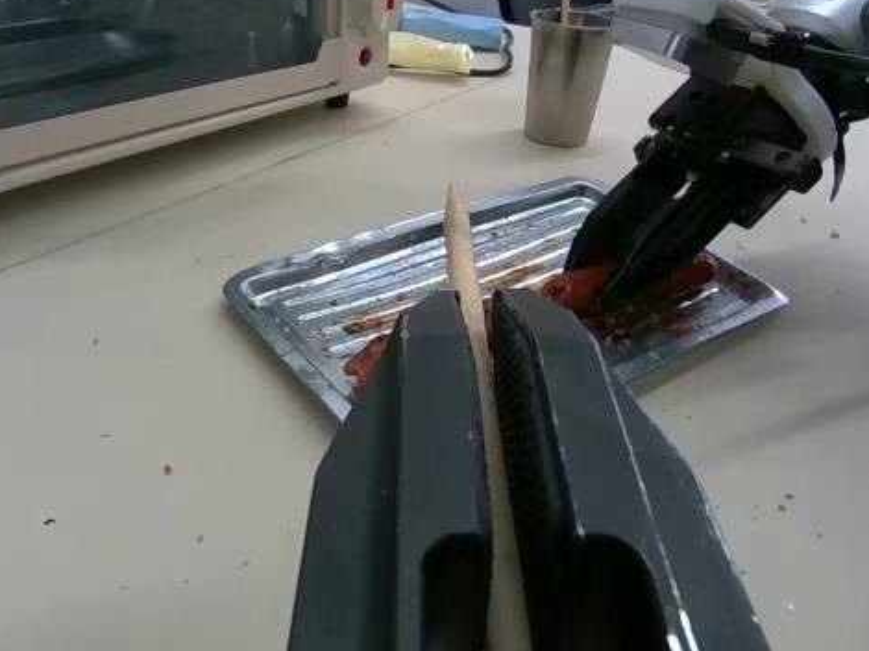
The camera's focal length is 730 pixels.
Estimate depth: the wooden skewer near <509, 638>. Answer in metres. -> 0.065 m
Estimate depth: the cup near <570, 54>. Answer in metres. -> 0.499 m
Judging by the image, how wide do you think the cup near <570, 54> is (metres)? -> 0.052 m
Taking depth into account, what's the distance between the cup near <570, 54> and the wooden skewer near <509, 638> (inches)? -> 18.9 in
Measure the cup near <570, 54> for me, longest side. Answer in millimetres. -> 101 mm
